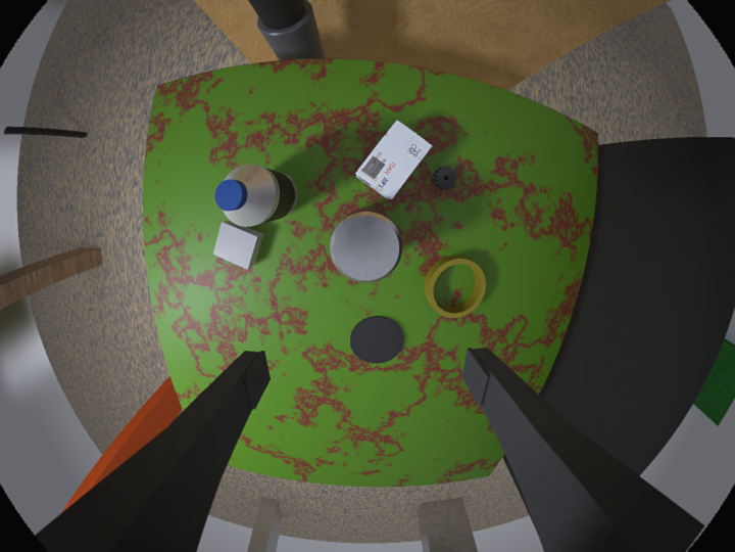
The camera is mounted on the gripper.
distance camera to the coaster at <377, 339> (meters): 0.41
distance between the gear at <447, 180> and the block at <238, 244> (meters): 0.31
straight-line distance the bottle at <255, 195> to the coaster at <377, 339> (meters): 0.28
the bottle at <255, 195> camera range (meters): 0.24
range point <426, 297> to the can at <365, 246> (meters): 0.17
camera-to-can at <365, 246> distance (meters): 0.26
point <623, 395> ↔ the box at <393, 159> distance (meters): 0.59
